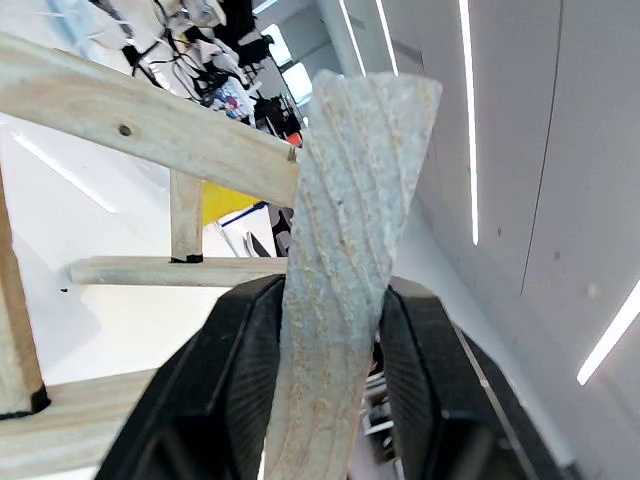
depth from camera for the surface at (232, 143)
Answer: 124 millimetres
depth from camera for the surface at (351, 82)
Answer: 75 millimetres
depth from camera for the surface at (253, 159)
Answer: 127 millimetres
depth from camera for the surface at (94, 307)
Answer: 296 millimetres
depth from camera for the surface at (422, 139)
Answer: 78 millimetres
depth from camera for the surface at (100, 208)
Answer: 361 millimetres
